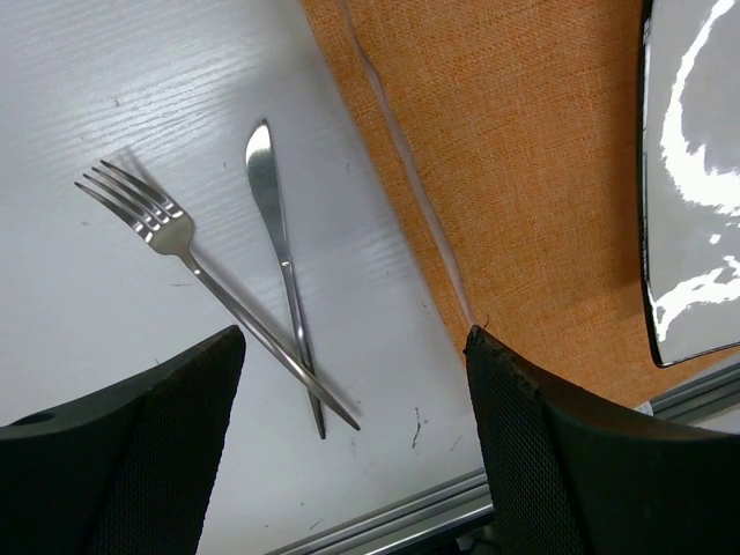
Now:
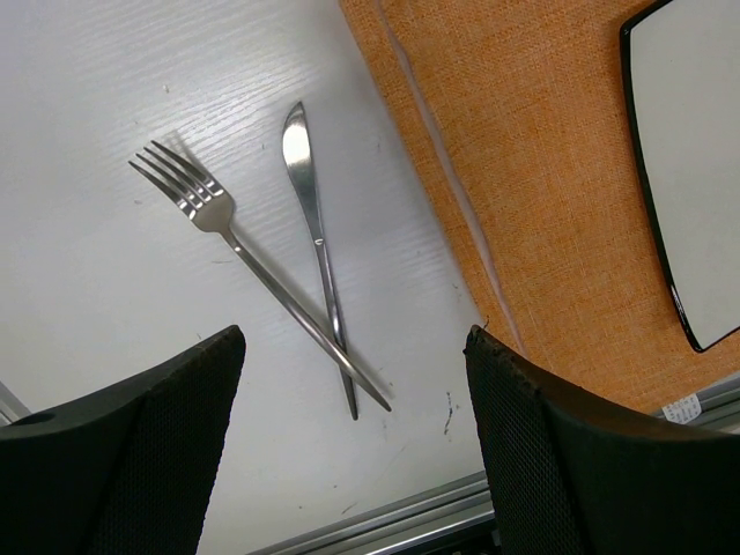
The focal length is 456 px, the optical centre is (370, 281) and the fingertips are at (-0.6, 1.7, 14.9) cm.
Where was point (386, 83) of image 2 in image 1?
[356, 104]
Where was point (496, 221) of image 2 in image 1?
[466, 242]
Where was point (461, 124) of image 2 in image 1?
[433, 146]
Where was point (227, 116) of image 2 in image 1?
[185, 132]
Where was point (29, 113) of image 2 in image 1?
out of view
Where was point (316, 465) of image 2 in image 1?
[283, 484]
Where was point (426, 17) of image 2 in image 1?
[397, 36]
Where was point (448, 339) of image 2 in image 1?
[417, 357]
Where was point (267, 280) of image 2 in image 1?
[230, 304]
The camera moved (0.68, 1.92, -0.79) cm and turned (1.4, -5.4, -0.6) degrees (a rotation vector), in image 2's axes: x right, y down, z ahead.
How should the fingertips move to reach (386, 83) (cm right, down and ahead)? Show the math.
Match in image 1: (356, 104)
Lens distortion: small
With the camera's turn undone = (356, 104) rotated by (-1.4, 5.4, 0.6) degrees = (401, 117)
Shift in y = 117 − 83 = 34 px
Pixels from centre = 117 − 281 = -164 px
Depth = (focal length × move down − pixels from centre × move ahead) / shift = (456 × 1.92 − (-164) × (-0.79)) / 34 = (875.52 − 129.56) / 34 = 745.96 / 34 = 21.9 cm
Right of the camera = (x − centre x) × depth / focal length = (386 − 370) × 21.9 / 456 = 0.8 cm
Down from the camera = (y − centre y) × depth / focal length = (83 − 281) × 21.9 / 456 = -9.5 cm
Offset = (right, down, depth) − fingertips = (0.8, -9.5, 21.9) − (-0.6, 1.7, 14.9) = (1.4, -11.2, 7.0) cm
Is that point where the fingertips would close? no
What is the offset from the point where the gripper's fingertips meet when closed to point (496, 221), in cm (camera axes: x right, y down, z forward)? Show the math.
Match in image 1: (466, 242)
Lens distortion: small
With the camera's turn undone = (466, 242) rotated by (-1.4, 5.4, 0.6) degrees = (512, 254)
Shift in y = 254 − 221 = 33 px
Pixels from centre = 254 − 281 = -27 px
Depth = (focal length × move down − pixels from centre × move ahead) / shift = (456 × 1.92 − (-27) × (-0.79)) / 33 = (875.52 − 21.33) / 33 = 854.19 / 33 = 25.9 cm
Right of the camera = (x − centre x) × depth / focal length = (496 − 370) × 25.9 / 456 = 7.2 cm
Down from the camera = (y − centre y) × depth / focal length = (221 − 281) × 25.9 / 456 = -3.4 cm
Offset = (right, down, depth) − fingertips = (7.2, -3.4, 25.9) − (-0.6, 1.7, 14.9) = (7.8, -5.1, 11.0) cm
Is that point where the fingertips would close? no
